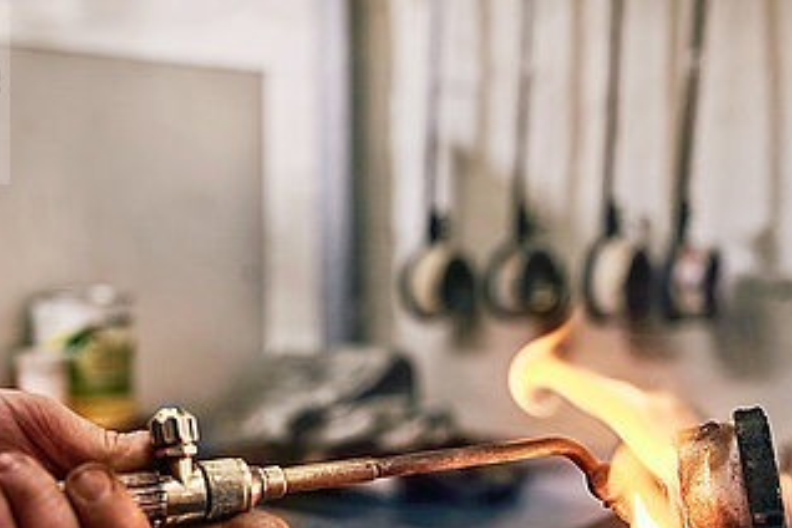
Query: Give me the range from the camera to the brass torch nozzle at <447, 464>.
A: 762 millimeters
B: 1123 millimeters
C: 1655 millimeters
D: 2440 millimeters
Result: A
